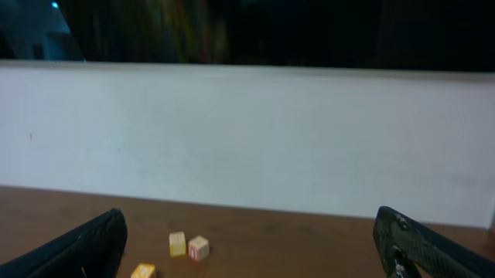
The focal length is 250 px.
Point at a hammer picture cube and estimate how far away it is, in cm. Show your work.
Location: (198, 243)
Endpoints: (189, 249), (209, 249)
Size in pixels = 209 - 189 = 20 px
True size: about 4.0 cm
Distance from the camera = focal length * true size / size in pixels = 250 * 4.0 / 20 = 50.0 cm
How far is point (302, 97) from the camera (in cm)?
60.3
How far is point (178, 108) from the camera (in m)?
0.64
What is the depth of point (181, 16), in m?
0.63
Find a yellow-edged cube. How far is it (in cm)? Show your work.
Location: (175, 238)
Endpoints: (176, 233), (178, 255)
Size in pixels = sqrt((178 - 176)^2 + (255 - 233)^2) = 22 px
True size: about 4.3 cm
Distance from the camera = focal length * true size / size in pixels = 250 * 4.3 / 22 = 48.9 cm
